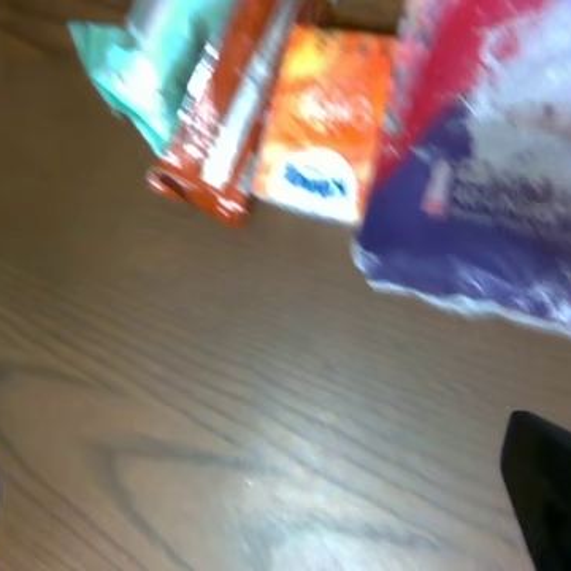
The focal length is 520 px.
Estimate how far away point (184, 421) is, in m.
0.27
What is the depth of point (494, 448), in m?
0.20
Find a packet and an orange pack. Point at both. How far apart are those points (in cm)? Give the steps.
Packet: pixel (557, 214), depth ≈ 14.5 cm
Orange pack: pixel (324, 127), depth ≈ 20.6 cm
Offset across the image ≈ 7.0 cm
Depth offset = 20.6 - 14.5 = 6.1 cm
Straight-line distance = sqrt(offset across the image^2 + depth offset^2) = sqrt(7.0^2 + 6.1^2) = 9.3 cm
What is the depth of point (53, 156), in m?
0.31
